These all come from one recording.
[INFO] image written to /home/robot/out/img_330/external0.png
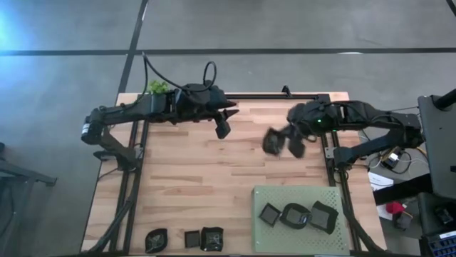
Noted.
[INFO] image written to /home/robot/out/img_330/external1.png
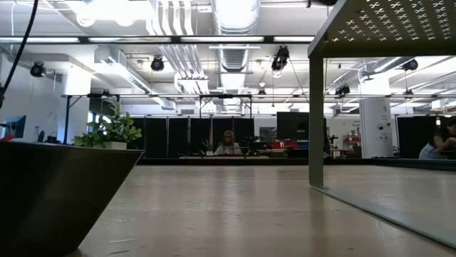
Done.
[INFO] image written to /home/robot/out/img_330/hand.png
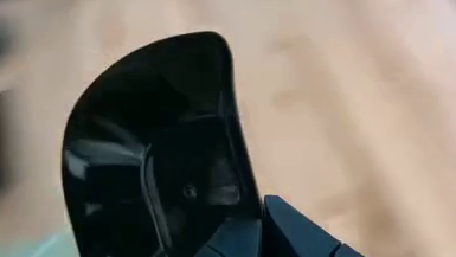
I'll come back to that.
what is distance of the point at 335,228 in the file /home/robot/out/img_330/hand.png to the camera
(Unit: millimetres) Around 388 millimetres
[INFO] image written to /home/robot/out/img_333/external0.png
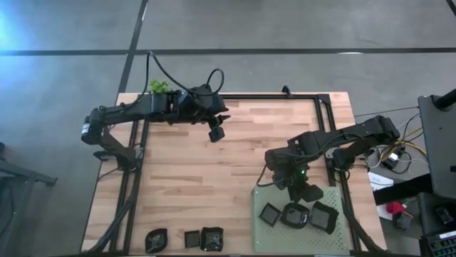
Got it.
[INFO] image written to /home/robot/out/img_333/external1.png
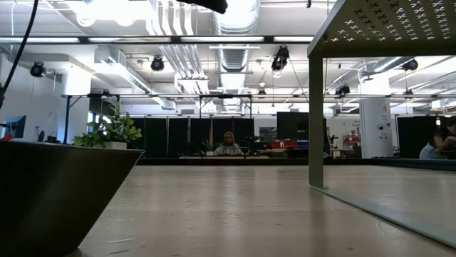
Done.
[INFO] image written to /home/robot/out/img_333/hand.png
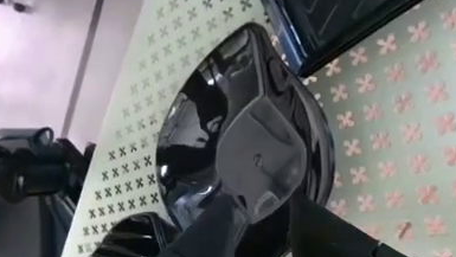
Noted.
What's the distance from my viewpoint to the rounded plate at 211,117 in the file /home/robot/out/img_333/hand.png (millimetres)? Around 159 millimetres
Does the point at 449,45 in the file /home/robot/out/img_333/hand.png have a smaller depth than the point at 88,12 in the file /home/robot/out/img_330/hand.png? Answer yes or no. Yes
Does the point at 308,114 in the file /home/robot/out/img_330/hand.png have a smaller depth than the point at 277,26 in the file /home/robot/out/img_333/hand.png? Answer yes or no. No
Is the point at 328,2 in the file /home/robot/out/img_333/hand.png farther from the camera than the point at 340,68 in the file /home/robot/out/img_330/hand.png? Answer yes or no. No
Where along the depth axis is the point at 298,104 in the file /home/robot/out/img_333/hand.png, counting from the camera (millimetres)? Around 141 millimetres
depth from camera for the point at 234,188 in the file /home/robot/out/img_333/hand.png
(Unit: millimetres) Around 146 millimetres
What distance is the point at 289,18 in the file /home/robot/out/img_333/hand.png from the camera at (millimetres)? Around 155 millimetres
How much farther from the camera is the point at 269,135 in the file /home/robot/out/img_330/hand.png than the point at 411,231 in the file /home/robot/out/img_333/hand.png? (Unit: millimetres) 312 millimetres
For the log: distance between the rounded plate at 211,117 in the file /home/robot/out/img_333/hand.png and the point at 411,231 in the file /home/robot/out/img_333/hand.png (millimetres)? Around 87 millimetres
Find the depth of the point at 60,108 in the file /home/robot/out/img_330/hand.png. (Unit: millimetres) Around 524 millimetres
